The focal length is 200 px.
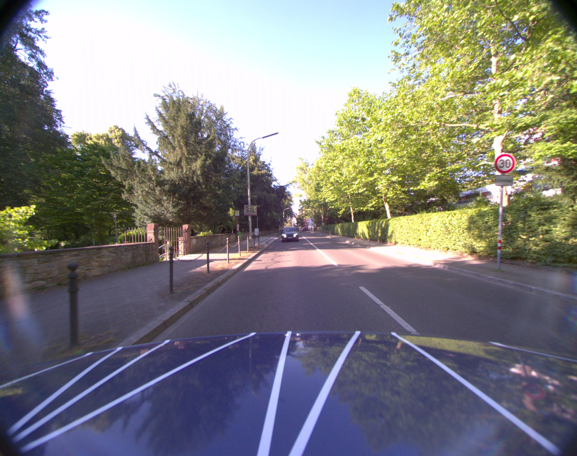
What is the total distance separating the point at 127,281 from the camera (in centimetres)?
605

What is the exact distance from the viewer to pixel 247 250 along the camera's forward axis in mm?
14302

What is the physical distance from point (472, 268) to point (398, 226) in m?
6.99

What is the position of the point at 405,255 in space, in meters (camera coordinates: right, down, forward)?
(5.92, 1.30, 10.33)

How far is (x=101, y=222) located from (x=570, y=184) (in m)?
29.3

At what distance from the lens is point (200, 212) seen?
1502 centimetres

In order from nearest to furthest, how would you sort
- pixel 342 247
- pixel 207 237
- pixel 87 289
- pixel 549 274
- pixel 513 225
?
pixel 87 289, pixel 549 274, pixel 513 225, pixel 207 237, pixel 342 247

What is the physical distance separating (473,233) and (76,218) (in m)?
28.0

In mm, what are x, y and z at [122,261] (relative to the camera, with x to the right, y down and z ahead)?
(-5585, 1045, 6774)

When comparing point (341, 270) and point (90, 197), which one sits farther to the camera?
point (90, 197)

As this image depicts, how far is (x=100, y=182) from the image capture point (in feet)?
63.1

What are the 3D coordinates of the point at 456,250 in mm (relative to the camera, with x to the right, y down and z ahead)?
(7607, 938, 9248)

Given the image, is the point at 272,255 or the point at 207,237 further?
the point at 207,237

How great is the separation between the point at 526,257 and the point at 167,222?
15719 millimetres

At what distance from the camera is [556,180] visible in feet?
22.7

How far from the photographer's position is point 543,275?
5.87 m

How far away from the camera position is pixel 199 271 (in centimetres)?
762

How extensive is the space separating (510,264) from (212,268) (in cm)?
1060

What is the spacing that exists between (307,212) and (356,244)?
56664mm

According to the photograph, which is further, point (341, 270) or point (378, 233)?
point (378, 233)

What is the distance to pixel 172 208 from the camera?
37.8 feet

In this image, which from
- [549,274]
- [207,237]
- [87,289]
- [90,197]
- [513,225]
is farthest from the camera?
[90,197]

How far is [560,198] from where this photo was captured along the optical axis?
742cm
